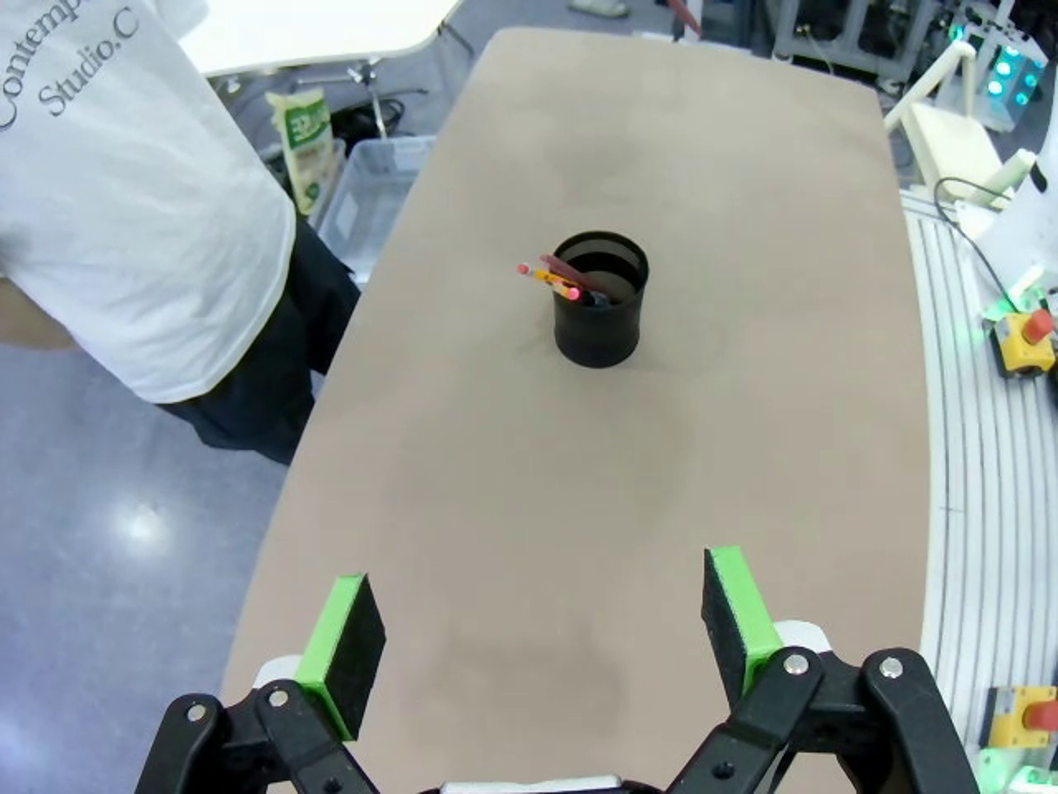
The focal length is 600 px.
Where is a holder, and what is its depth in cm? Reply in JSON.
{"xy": [599, 316], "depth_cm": 47.8}
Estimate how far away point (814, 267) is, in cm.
58.6
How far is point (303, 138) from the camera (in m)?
1.724
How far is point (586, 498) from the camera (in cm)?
50.7
